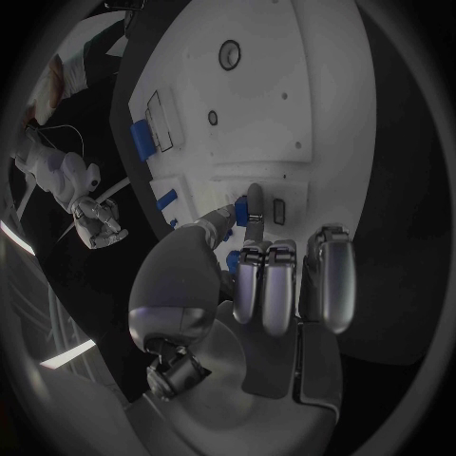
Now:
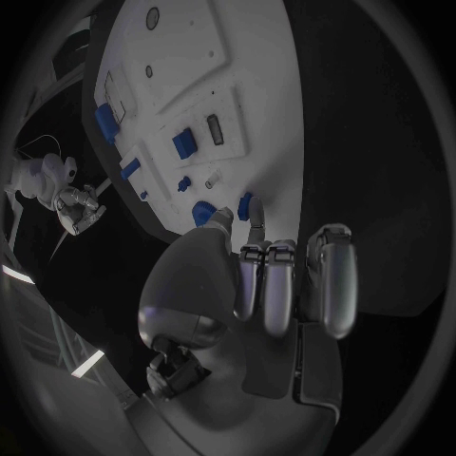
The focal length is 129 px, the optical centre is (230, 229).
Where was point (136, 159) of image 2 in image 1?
[173, 190]
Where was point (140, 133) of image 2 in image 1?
[182, 167]
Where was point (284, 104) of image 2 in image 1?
[344, 213]
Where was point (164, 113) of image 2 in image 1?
[220, 165]
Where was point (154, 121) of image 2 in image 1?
[205, 165]
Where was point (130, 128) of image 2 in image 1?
[171, 157]
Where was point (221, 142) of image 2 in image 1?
[282, 223]
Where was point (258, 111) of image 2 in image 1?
[322, 210]
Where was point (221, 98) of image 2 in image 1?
[295, 191]
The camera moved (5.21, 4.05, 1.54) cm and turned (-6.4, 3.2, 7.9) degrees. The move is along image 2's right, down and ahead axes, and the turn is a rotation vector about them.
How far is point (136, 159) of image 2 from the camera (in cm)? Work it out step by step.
In image 1: (173, 190)
Lens distortion: too large to triangulate
Depth by eye ≈ 18.7 cm
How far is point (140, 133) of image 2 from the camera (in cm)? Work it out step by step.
In image 1: (182, 167)
Lens distortion: too large to triangulate
Depth by eye ≈ 16.3 cm
